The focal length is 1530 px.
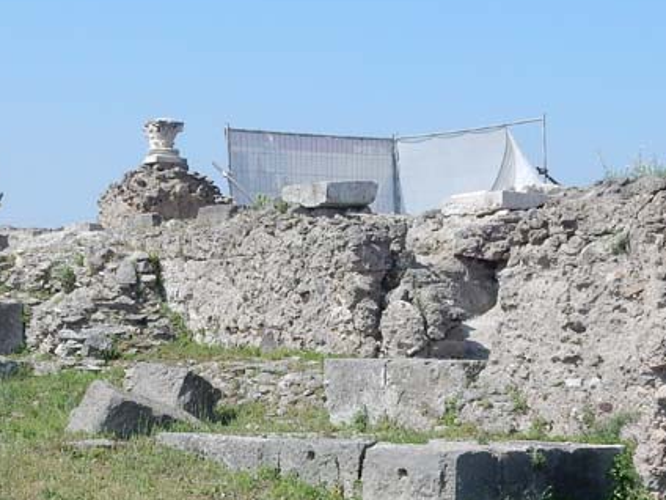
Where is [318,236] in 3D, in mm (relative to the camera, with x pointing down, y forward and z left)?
(-124, 14588, 143)

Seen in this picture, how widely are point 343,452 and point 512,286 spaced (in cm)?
230

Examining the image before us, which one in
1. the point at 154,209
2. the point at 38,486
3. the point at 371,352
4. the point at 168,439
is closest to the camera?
the point at 38,486

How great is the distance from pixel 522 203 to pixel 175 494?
19.8 ft

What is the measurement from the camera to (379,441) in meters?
9.81

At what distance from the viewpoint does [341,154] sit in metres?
19.7

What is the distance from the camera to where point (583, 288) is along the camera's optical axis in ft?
34.2

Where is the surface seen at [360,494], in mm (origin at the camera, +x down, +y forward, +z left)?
(1495, 9282, -169)

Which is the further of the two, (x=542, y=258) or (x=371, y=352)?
(x=371, y=352)

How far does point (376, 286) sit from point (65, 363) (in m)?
3.41

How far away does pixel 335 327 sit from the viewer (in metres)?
14.0

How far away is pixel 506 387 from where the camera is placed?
1084cm

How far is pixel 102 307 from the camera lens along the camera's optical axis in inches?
649

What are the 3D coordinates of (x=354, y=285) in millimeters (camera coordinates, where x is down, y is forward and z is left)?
(322, 13850, -192)

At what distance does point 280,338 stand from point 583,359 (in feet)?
16.5

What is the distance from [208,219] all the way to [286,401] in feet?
14.7

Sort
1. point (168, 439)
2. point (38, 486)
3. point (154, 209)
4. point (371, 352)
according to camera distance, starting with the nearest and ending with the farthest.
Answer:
point (38, 486)
point (168, 439)
point (371, 352)
point (154, 209)

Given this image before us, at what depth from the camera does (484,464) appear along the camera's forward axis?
879cm

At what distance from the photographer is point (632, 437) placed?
963 centimetres

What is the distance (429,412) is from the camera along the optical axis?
11.2 m

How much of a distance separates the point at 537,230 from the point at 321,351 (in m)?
3.48

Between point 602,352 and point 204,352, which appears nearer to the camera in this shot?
point 602,352

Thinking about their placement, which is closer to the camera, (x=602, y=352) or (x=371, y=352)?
(x=602, y=352)
